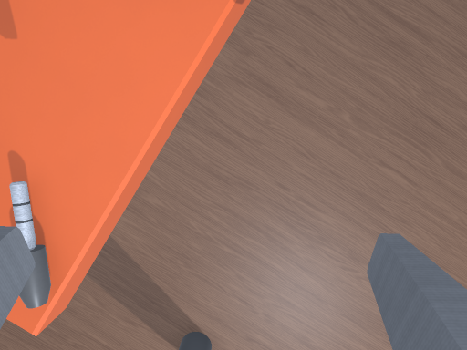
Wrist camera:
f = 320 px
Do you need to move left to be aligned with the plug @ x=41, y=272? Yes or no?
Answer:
Yes.
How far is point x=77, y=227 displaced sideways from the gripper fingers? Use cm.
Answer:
6.2 cm left.
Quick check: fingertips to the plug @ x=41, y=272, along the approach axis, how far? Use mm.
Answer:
28 mm.
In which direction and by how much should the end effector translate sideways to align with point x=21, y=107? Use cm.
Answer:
8.5 cm left.
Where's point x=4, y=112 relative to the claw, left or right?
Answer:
Left.
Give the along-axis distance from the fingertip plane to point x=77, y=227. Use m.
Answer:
0.044 m.
